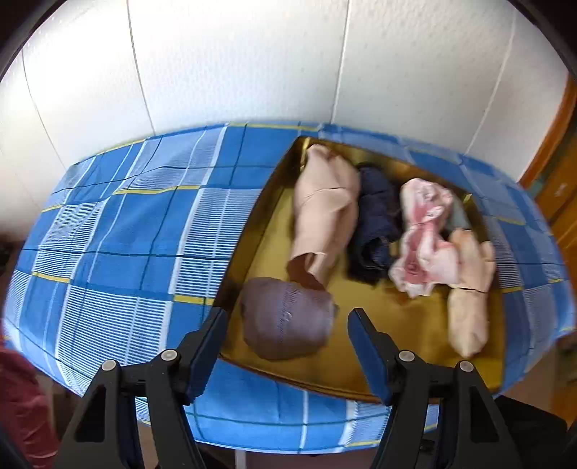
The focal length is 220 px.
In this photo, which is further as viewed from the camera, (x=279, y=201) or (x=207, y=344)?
(x=279, y=201)

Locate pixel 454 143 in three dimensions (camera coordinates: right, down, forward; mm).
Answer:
(433, -276, 402)

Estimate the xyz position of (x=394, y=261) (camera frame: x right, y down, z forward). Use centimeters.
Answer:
(10.7, 1.2, 20.4)

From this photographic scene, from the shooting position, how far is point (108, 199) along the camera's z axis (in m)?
0.274

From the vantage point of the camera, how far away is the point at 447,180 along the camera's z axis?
0.832 feet

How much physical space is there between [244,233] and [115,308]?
6.66 inches

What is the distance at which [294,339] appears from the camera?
0.146m

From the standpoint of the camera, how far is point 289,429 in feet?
0.459

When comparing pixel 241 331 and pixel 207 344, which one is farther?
pixel 241 331

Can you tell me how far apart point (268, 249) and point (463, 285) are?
0.205 metres

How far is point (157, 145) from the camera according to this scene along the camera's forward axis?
35.2 centimetres

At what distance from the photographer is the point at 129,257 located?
0.218m

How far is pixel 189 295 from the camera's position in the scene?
0.199 m

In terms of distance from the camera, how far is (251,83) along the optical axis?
1.092 ft

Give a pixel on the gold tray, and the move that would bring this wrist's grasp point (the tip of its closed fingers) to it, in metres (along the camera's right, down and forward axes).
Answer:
[252,252], offset (-0.034, -0.032, 0.086)

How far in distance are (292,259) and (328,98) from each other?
1.197ft

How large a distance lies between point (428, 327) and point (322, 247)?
0.154m

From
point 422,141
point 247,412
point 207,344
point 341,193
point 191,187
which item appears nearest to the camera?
point 207,344
